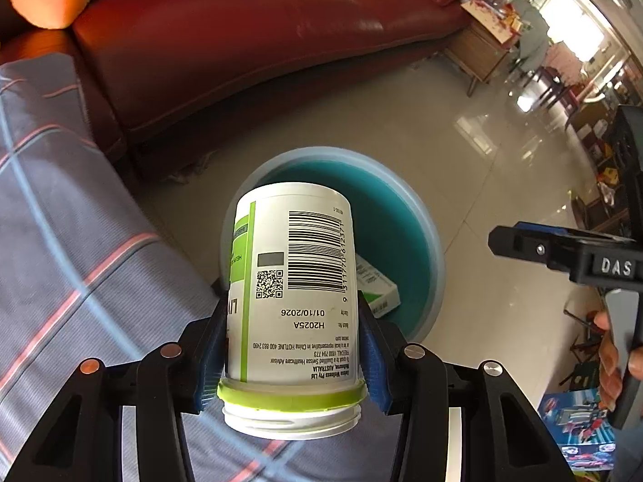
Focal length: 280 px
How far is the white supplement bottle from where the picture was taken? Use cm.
approx. 8.9 cm

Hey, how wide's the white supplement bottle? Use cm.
approx. 4.7 cm

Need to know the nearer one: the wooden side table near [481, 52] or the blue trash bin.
the blue trash bin

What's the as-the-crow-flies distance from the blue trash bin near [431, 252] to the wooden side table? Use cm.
approx. 161.6 cm

